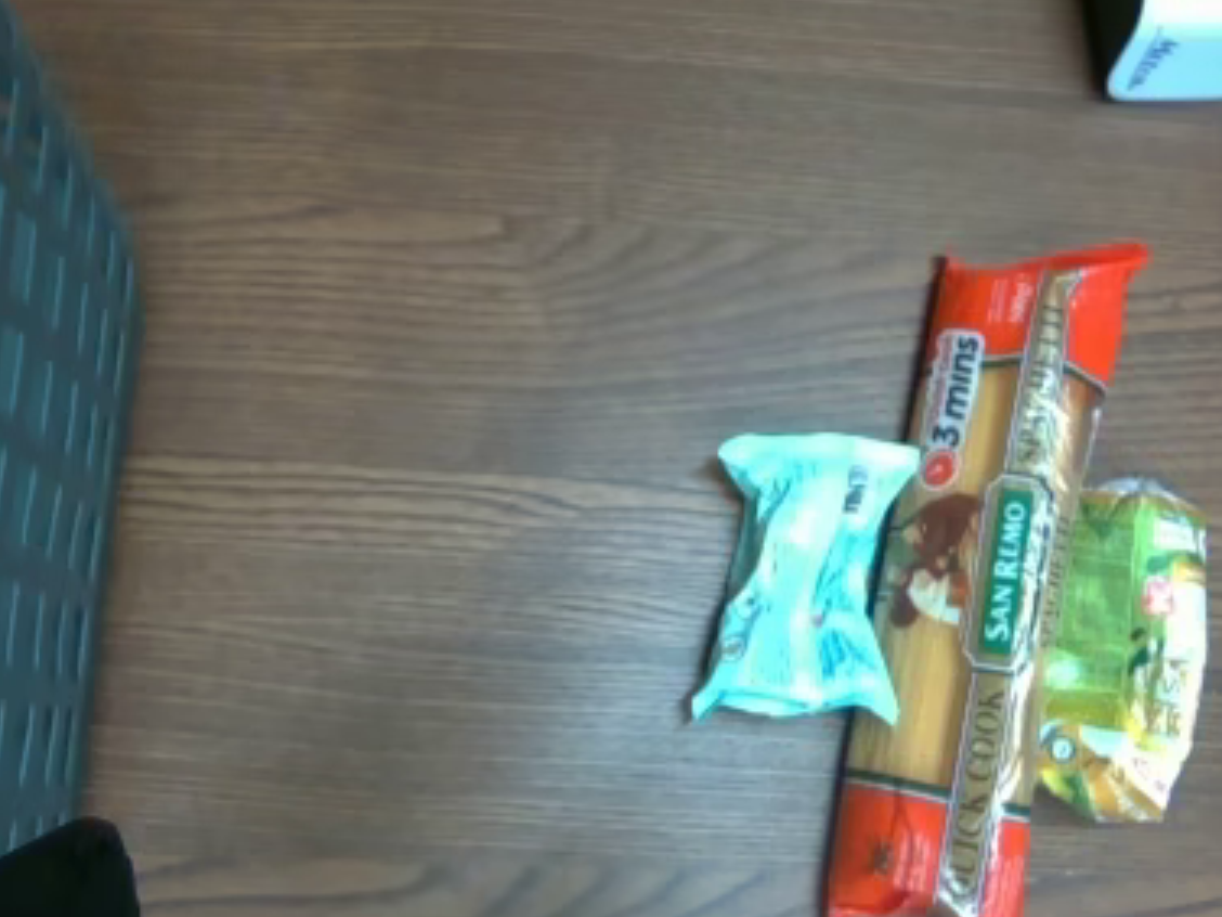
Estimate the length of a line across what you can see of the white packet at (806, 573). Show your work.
True size ≈ 11.5 cm
Endpoints: (794, 712), (818, 437)
Size in the image = √((818 − 794)² + (712 − 437)²) = 276 px
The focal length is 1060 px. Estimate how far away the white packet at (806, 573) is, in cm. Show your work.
Distance from the camera = focal length × true size ÷ size in the image = 1060 × 11.5 ÷ 276 = 44.2 cm
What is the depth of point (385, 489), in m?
0.457
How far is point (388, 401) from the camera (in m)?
0.466
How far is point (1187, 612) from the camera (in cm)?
42.4
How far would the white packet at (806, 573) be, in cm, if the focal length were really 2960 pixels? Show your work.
Distance from the camera = focal length × true size ÷ size in the image = 2960 × 11.5 ÷ 276 = 123.3 cm
